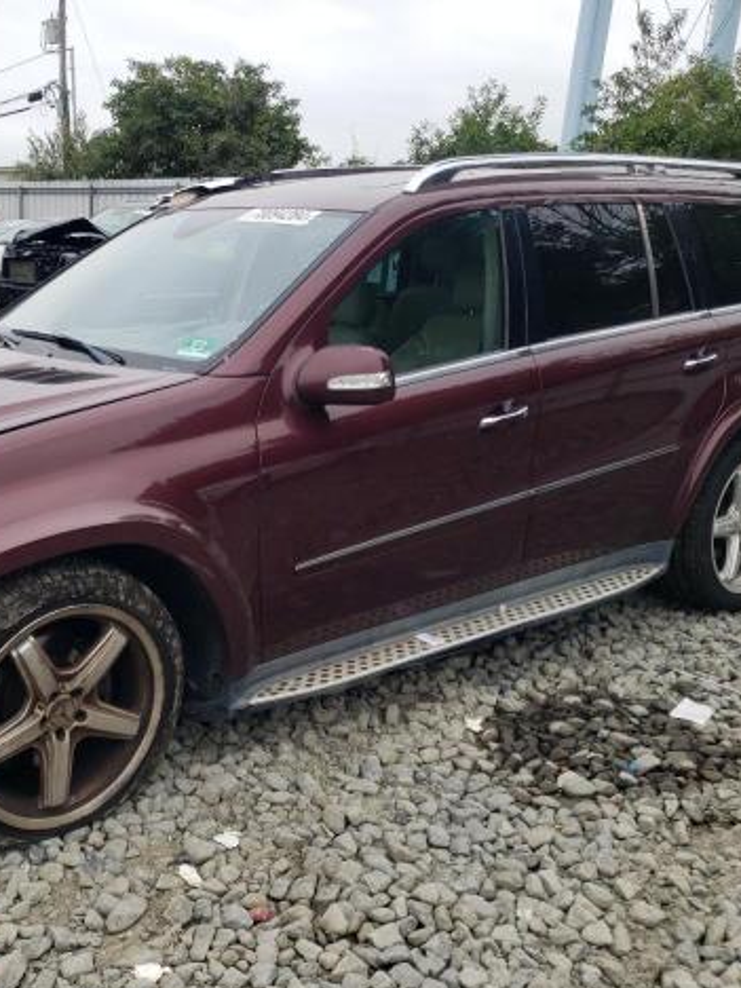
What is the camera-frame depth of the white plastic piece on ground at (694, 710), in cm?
350.2
